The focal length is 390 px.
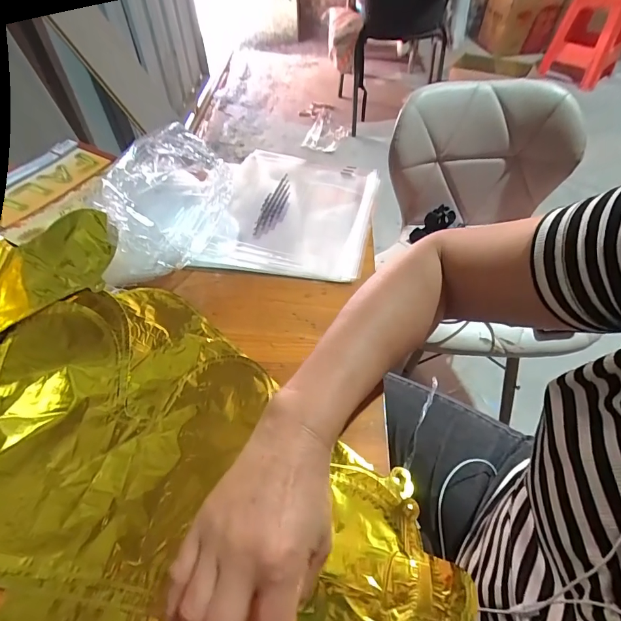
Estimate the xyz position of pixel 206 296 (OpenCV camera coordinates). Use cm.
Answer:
(-11.5, -1.6, 43.3)

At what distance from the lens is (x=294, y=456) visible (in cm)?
25.3

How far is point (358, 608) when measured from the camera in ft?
0.86

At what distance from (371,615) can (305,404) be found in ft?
0.47

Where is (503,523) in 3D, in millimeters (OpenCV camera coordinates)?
(189, 209, 384)

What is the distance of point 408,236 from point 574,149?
39.6 centimetres

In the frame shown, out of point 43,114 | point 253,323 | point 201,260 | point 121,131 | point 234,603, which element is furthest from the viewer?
point 121,131

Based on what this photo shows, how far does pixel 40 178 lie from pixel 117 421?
1.328 ft

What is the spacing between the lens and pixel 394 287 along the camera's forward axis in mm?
338

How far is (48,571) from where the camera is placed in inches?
10.80

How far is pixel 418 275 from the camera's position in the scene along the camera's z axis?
340 millimetres

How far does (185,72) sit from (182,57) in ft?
0.41

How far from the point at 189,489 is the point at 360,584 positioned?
0.469ft

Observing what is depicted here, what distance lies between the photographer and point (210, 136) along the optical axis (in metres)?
2.45

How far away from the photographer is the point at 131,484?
1.019 feet

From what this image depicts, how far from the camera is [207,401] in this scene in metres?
0.36

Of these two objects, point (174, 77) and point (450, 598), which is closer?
point (450, 598)

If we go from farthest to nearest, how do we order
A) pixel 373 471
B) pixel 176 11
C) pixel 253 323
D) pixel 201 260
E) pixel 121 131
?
pixel 176 11
pixel 121 131
pixel 201 260
pixel 253 323
pixel 373 471

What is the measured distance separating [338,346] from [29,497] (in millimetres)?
266

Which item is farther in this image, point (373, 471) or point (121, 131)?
point (121, 131)

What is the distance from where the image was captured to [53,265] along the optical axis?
41.5 centimetres

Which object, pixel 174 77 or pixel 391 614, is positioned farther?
pixel 174 77

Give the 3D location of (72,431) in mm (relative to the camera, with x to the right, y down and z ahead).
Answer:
(-202, 103, 334)
